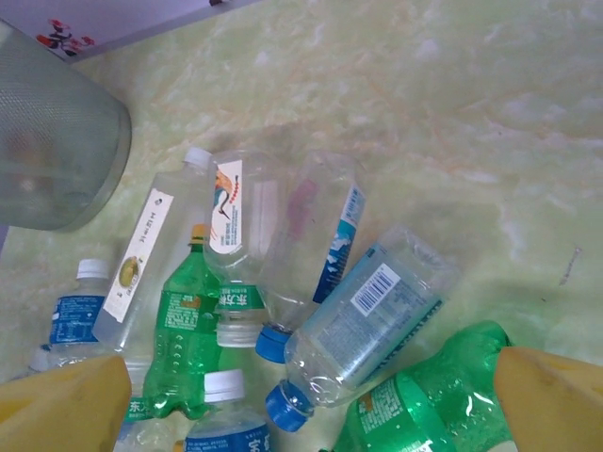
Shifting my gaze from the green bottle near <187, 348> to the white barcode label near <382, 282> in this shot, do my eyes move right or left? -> right
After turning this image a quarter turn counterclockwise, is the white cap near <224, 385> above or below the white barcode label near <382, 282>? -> below
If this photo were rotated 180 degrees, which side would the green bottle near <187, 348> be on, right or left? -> right
